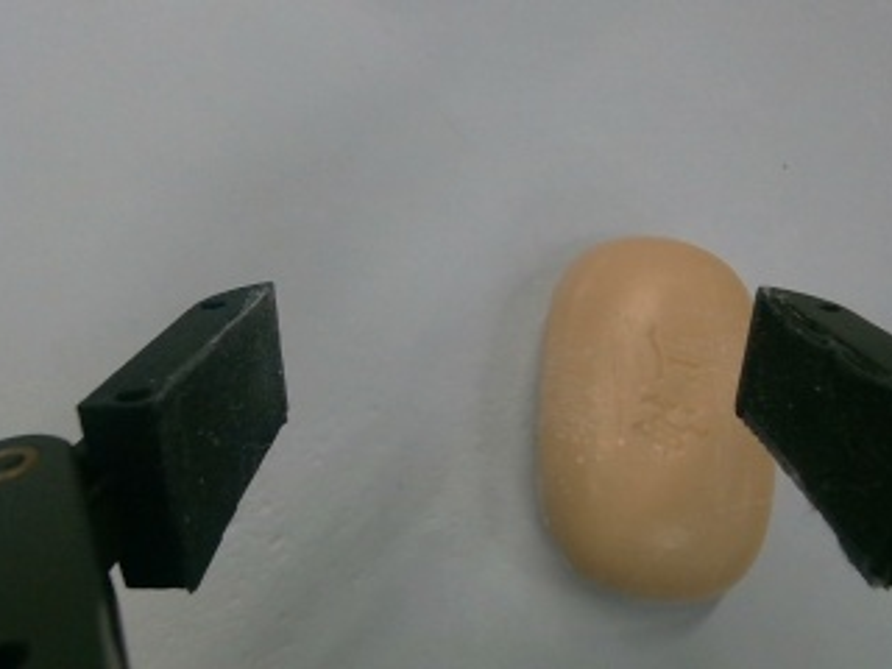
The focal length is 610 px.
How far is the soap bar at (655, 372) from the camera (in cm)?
15.6
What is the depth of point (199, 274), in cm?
18.1
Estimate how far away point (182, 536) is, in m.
0.073
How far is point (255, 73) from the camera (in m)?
0.206
